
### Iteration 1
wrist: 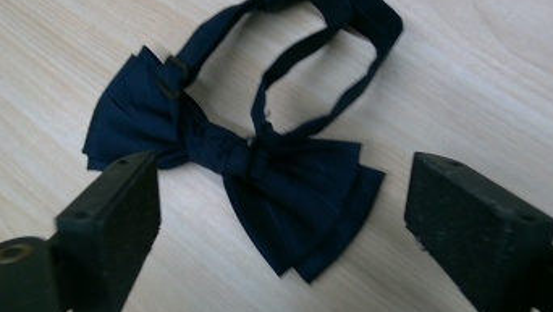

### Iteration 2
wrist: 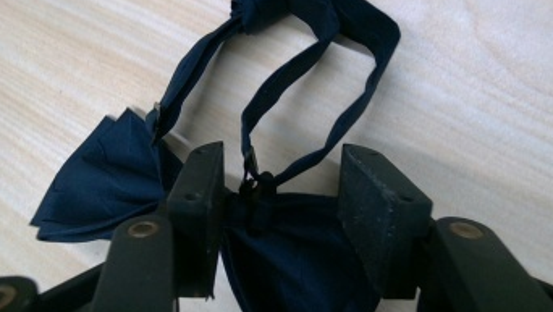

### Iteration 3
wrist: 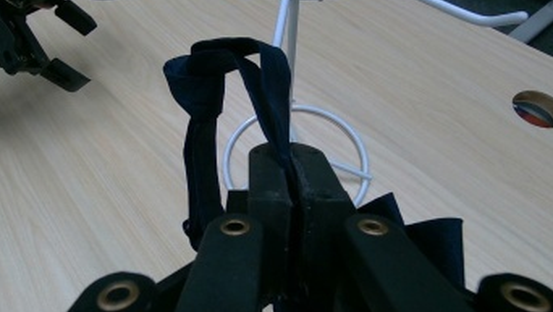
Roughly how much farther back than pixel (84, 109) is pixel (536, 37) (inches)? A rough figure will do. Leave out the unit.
39
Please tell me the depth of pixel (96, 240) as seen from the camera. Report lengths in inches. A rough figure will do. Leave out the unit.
12
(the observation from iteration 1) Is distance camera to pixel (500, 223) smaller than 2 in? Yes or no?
no
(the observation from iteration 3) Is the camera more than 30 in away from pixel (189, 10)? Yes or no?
no
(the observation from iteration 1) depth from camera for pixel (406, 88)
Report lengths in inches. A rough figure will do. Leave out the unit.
5
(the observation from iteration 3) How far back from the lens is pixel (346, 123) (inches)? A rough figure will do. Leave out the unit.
14
